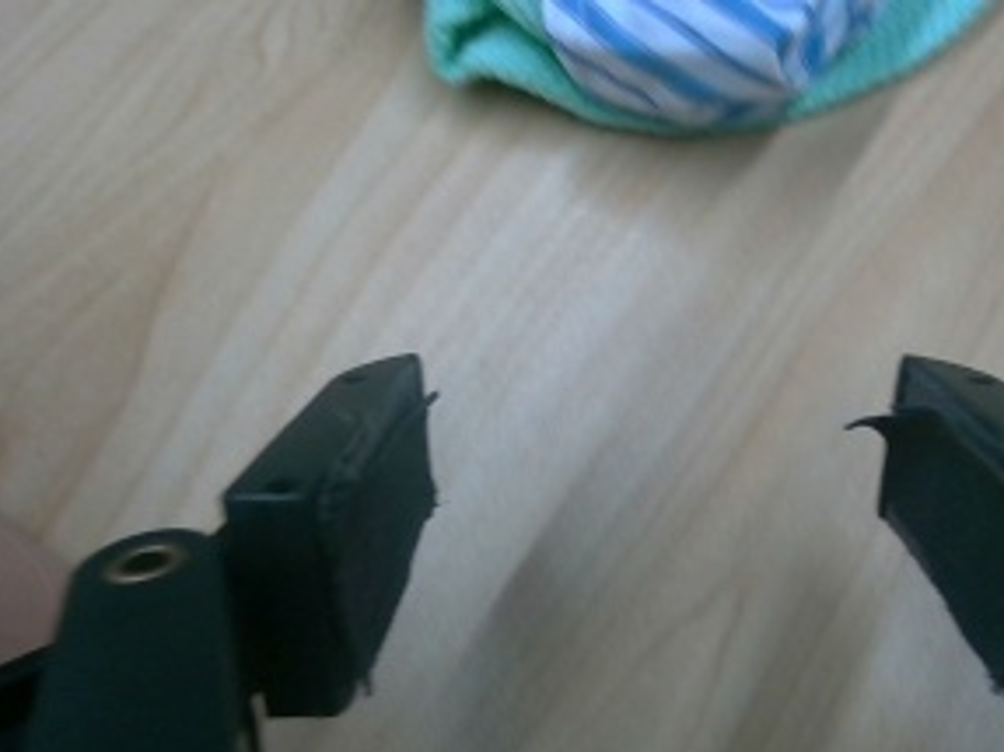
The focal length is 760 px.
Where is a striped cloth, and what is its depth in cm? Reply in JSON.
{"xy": [694, 61], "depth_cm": 14.0}
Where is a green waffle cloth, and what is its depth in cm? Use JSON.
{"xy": [886, 50], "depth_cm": 15.7}
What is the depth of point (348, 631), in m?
0.07
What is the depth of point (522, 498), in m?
0.13
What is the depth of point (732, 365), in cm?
13.4
